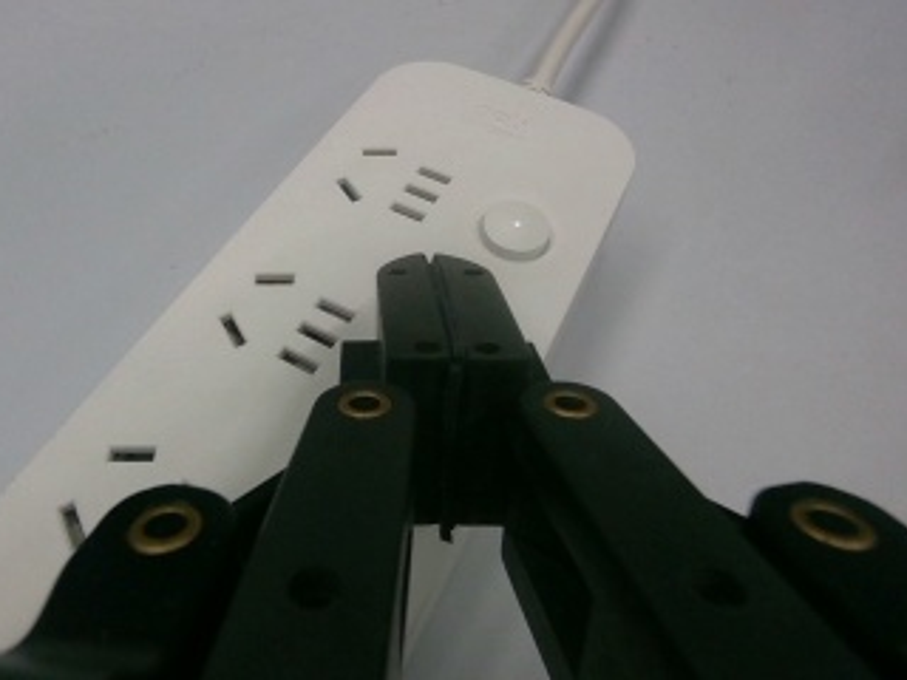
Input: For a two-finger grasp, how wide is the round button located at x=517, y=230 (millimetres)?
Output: 15 millimeters.
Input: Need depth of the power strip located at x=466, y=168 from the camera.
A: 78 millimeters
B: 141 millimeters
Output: B: 141 millimeters
